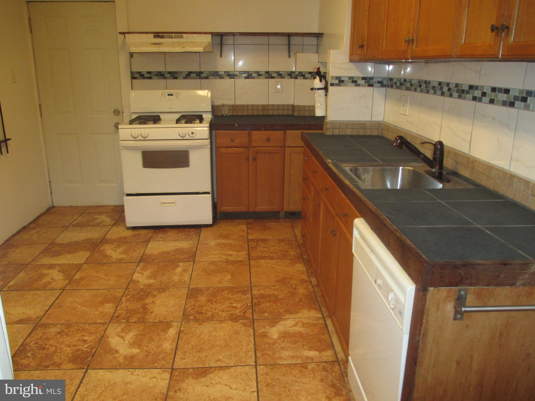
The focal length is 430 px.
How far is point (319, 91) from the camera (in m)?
3.363
